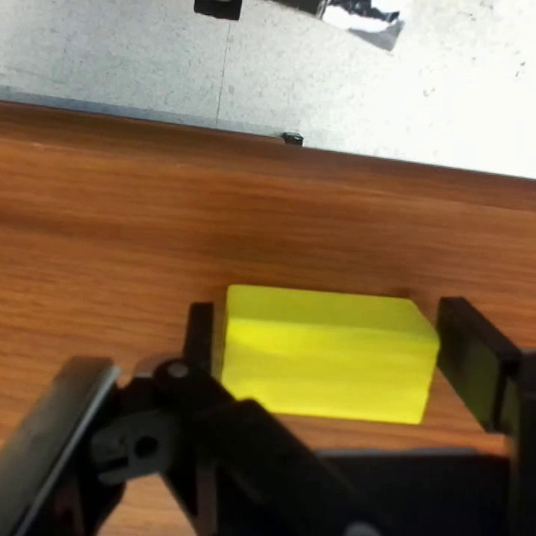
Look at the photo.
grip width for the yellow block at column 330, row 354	4 cm
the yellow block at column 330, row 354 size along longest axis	6 cm
